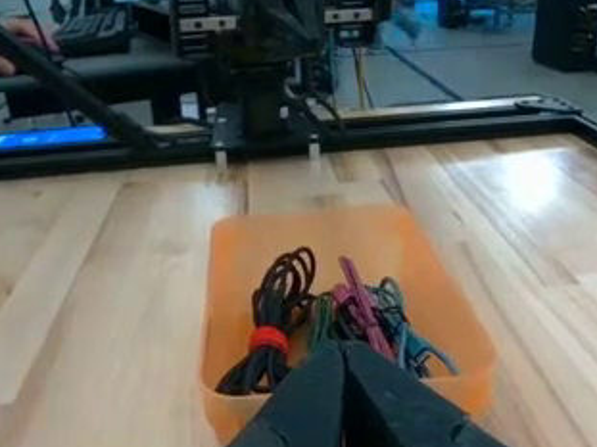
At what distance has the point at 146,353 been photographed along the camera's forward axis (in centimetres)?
38.4

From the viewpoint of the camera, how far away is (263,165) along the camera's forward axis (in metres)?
0.701

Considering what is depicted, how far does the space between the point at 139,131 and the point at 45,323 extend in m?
0.334

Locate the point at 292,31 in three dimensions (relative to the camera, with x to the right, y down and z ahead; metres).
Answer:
(-0.005, -0.153, 0.509)

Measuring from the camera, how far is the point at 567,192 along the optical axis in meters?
0.583

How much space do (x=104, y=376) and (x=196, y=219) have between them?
23.1cm

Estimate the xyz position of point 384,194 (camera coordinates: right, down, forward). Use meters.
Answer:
(0.083, -0.027, 0.604)

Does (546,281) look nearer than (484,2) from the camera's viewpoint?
Yes

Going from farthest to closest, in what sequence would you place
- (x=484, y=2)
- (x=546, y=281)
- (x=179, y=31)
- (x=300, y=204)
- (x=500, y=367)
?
(x=484, y=2)
(x=300, y=204)
(x=179, y=31)
(x=546, y=281)
(x=500, y=367)

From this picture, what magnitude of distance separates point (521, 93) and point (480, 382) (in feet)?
14.622

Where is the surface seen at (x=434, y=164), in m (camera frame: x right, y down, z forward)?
(0.146, -0.063, 0.677)

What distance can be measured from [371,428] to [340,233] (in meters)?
0.339

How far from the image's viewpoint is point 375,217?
41.5cm

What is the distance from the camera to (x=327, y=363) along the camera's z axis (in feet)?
0.303

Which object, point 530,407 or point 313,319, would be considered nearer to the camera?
point 530,407

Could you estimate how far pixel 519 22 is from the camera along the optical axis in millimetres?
6528

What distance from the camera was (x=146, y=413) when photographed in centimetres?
33.5

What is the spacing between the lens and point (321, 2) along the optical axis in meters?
0.527

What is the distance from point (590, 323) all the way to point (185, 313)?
0.264m

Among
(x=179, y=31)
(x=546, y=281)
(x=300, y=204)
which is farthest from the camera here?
(x=300, y=204)

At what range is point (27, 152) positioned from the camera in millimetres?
749

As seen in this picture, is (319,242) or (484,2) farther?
(484,2)

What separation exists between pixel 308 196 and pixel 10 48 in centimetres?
35.5
